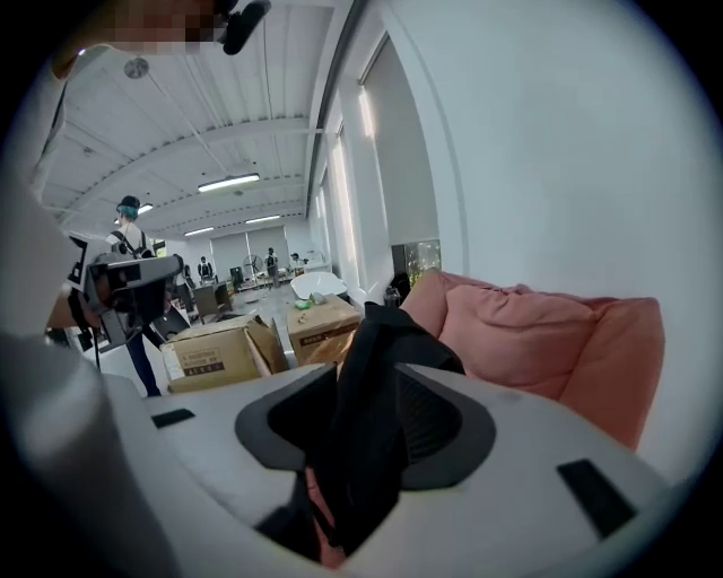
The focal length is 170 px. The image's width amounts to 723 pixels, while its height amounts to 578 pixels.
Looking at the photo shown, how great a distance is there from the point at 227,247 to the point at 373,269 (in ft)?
17.329

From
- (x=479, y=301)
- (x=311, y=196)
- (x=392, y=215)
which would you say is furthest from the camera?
(x=311, y=196)

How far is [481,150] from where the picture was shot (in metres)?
0.347

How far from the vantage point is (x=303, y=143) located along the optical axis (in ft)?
8.156

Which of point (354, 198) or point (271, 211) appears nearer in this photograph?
point (354, 198)

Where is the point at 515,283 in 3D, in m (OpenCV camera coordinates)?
(0.404, 0.008, 0.359)

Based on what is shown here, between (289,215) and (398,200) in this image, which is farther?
(289,215)

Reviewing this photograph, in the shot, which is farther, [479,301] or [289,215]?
[289,215]

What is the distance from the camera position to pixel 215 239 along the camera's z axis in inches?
164.98

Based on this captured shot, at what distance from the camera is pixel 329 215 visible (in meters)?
3.506

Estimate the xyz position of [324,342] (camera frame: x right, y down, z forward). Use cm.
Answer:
(-24.1, 39.6, 104.2)

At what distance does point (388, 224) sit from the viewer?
134.4 cm

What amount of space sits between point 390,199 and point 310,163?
106.51 inches

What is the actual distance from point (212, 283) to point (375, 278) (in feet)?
12.899

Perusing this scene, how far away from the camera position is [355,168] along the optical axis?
1.204 meters

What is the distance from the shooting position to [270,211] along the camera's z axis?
4346 mm

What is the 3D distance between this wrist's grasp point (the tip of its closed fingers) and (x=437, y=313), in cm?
47.5

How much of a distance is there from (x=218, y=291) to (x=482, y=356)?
487.7 cm

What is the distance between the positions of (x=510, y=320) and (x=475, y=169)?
42.1 centimetres

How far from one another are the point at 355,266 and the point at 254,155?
2889 mm

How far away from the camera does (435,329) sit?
1.627 ft

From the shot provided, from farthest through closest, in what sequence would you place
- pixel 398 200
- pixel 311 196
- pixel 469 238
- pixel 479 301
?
pixel 311 196, pixel 398 200, pixel 469 238, pixel 479 301

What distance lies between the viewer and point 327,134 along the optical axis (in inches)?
75.73

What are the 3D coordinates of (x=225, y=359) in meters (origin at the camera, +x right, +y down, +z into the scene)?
(-0.718, 0.413, 0.703)

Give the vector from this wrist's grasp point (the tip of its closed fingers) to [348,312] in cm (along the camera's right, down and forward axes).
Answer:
(-9.3, 17.2, 110.3)

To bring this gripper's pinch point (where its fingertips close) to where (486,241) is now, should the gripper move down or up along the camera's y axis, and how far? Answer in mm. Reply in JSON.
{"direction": "up", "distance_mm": 169}

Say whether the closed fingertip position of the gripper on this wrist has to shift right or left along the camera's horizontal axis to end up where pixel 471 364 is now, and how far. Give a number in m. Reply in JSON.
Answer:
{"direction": "right", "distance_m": 0.281}
